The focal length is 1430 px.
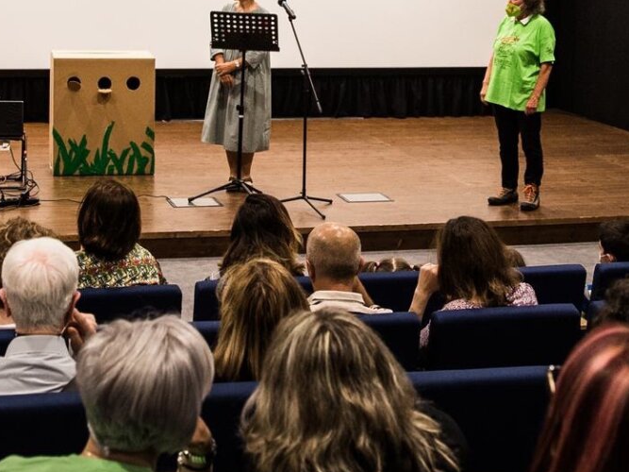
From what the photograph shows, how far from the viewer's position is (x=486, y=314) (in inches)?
162

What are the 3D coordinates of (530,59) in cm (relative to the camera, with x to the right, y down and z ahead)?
(126, -104, 864)

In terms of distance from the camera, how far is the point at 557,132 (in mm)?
12270

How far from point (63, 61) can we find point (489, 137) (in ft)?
14.1

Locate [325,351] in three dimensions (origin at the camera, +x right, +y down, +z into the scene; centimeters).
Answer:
(2, 20, 255)

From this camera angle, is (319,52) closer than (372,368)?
No

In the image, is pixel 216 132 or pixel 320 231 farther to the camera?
pixel 216 132

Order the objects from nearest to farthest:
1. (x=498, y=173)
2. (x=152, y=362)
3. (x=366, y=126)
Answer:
(x=152, y=362), (x=498, y=173), (x=366, y=126)

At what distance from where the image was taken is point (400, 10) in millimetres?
12634

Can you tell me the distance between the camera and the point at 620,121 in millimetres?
12673

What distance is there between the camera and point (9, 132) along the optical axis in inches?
324

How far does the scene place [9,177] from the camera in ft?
28.8

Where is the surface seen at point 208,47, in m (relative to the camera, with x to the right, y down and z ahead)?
(-0.86, -1.55, 11.75)

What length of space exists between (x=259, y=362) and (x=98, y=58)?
562 cm

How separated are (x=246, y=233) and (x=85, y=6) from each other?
757cm

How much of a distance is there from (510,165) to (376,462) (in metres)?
6.48

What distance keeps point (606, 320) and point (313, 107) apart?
9530 mm

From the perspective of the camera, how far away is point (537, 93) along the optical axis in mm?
8613

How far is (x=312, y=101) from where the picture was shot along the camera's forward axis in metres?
13.1

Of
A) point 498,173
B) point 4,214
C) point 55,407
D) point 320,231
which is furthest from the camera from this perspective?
point 498,173

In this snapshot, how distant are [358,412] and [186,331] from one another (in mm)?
343

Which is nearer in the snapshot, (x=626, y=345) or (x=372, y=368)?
(x=626, y=345)

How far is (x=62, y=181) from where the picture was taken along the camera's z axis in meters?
8.90
